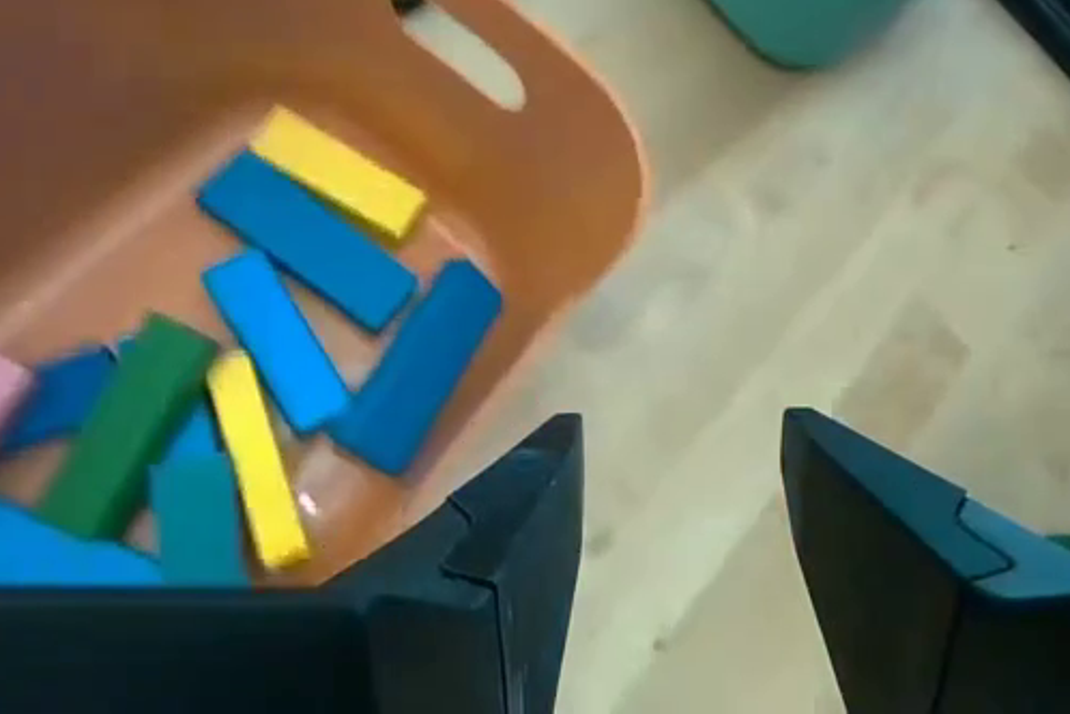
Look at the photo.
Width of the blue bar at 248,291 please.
0.023 metres
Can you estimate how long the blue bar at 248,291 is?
0.074 metres
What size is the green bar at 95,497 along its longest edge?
0.073 metres
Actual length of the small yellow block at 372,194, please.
0.073 metres
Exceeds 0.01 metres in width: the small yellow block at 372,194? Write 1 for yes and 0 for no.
1
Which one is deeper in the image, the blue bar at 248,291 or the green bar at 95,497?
the blue bar
